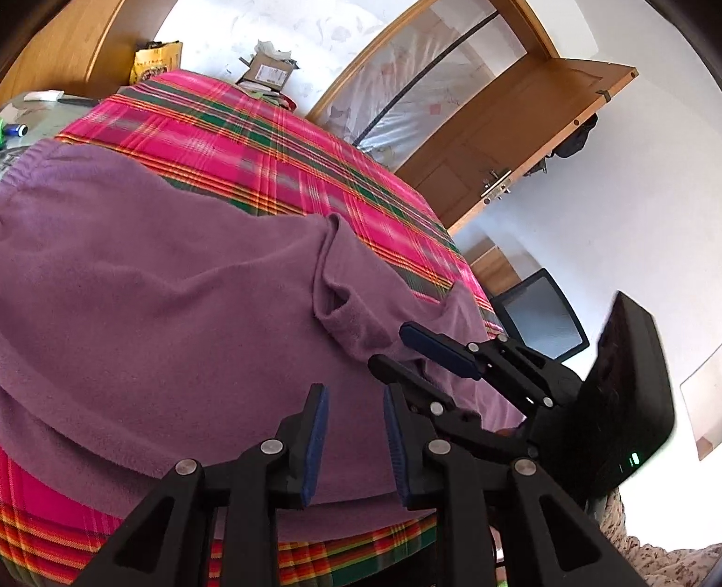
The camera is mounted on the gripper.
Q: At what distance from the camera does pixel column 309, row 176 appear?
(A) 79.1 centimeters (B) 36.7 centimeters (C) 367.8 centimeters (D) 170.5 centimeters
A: B
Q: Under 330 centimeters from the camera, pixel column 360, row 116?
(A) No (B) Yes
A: B
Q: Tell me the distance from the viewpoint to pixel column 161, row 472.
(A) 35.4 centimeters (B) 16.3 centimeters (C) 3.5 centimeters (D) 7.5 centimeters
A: D
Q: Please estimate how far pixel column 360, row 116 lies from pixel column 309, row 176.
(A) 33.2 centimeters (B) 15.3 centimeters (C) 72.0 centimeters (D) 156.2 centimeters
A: D
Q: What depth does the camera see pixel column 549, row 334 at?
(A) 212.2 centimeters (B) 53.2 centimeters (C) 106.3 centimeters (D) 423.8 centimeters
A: C
